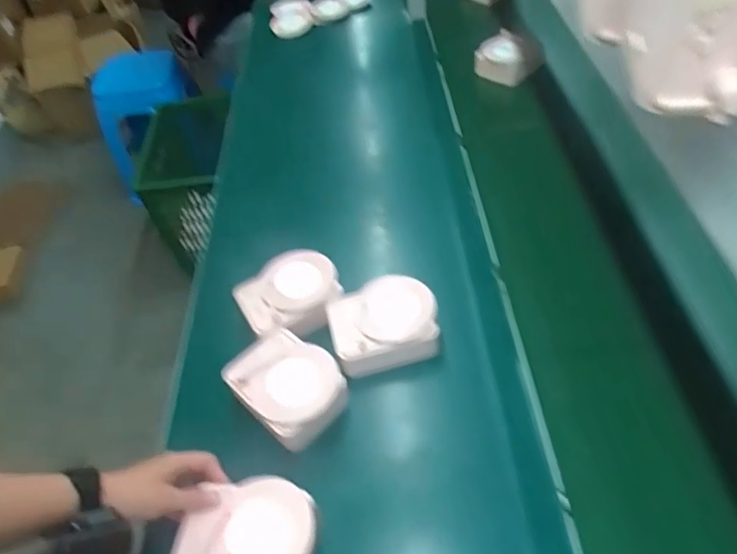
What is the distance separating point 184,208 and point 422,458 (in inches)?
50.03

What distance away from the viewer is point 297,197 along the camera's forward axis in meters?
1.282

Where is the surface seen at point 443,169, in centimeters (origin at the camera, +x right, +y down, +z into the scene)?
(15.9, -22.9, 112.9)

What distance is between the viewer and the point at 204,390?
1500 mm

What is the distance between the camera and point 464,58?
121.4cm

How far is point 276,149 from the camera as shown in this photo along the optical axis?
3.893 ft

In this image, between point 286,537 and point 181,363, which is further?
point 181,363

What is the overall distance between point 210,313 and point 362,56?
82.8cm

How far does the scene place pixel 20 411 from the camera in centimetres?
152.1

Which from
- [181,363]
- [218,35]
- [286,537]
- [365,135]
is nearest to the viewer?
[286,537]

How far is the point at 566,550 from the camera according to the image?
1.726 ft

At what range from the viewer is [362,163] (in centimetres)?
120.6

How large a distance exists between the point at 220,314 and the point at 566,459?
1.040 meters

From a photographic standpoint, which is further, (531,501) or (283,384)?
(283,384)

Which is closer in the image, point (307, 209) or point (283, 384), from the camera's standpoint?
point (283, 384)

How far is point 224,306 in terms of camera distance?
1424 millimetres

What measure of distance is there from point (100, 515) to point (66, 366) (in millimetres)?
1336

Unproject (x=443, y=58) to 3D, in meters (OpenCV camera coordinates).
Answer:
(0.176, -0.513, 1.251)

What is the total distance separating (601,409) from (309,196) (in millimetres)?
859

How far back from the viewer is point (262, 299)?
28.47 inches

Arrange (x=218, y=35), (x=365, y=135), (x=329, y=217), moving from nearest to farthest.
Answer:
1. (x=365, y=135)
2. (x=329, y=217)
3. (x=218, y=35)

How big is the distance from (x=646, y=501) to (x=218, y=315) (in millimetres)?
1116

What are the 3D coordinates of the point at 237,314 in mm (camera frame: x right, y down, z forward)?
(-349, 100, 1448)
